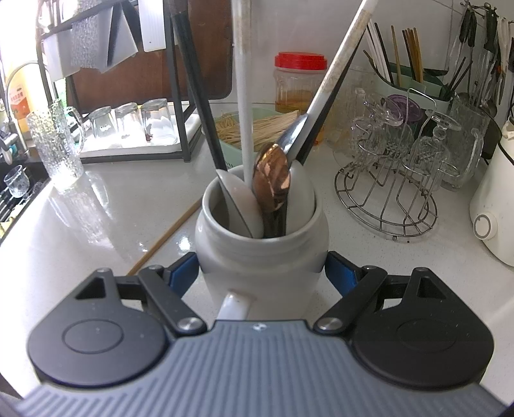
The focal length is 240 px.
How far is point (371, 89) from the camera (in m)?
0.35
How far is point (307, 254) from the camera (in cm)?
10.3
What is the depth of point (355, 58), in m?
0.38
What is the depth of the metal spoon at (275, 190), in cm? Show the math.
Real size ≈ 1.6 cm
Opposite edges: (252, 188), (288, 192)
Size in the image = √((288 − 252)² + (192 − 188)²) = 36 px
Depth = focal length × real size ÷ size in the image = 240 × 1.6 ÷ 36 = 10.7 cm
